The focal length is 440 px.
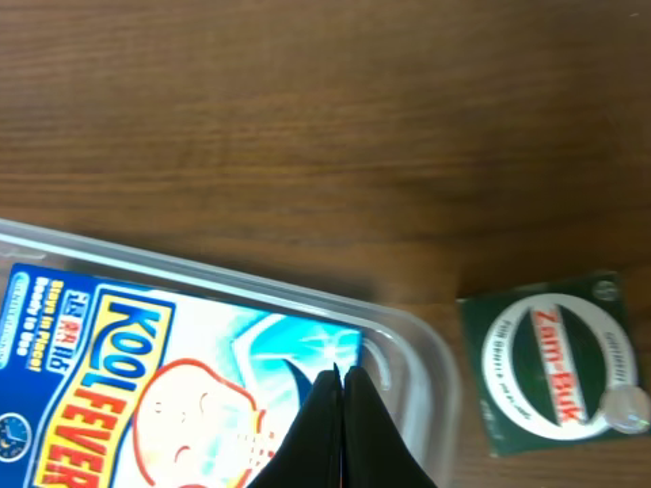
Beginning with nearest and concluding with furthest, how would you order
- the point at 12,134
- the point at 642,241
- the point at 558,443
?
1. the point at 558,443
2. the point at 642,241
3. the point at 12,134

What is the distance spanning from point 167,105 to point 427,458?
226 millimetres

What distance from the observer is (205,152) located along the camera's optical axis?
0.239 meters

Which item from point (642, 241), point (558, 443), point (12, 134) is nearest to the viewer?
point (558, 443)

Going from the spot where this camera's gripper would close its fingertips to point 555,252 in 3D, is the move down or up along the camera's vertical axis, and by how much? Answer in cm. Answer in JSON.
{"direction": "up", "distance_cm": 3.0}

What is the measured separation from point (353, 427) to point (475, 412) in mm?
150

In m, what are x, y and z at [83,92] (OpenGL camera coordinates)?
(-0.141, 0.088, -0.259)

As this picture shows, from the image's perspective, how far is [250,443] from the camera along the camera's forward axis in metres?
0.182

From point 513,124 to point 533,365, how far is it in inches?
4.47

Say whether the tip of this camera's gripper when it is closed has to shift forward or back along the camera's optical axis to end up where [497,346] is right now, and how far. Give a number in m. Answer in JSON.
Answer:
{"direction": "forward", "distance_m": 0.079}

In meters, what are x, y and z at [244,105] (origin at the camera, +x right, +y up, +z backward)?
(-0.043, 0.075, -0.239)

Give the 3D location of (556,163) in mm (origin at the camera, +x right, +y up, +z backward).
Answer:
(109, 38, -203)

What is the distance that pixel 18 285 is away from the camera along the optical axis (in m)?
0.215

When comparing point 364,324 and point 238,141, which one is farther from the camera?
point 238,141

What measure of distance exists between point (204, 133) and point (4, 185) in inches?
4.92

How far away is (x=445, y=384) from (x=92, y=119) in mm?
238

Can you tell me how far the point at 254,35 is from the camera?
24.3cm

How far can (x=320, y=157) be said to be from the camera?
0.742 ft

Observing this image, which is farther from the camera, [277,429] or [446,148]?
[446,148]

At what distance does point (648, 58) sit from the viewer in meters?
0.201

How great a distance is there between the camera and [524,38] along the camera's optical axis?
0.214m

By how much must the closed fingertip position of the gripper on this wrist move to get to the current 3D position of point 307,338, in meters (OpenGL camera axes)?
(-0.011, -0.006, -0.094)

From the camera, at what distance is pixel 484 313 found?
178 millimetres

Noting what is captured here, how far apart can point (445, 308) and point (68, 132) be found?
0.231 meters

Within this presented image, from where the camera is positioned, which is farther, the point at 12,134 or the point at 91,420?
the point at 12,134

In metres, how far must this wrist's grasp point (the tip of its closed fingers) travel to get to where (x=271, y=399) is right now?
0.097

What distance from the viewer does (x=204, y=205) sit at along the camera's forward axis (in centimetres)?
23.5
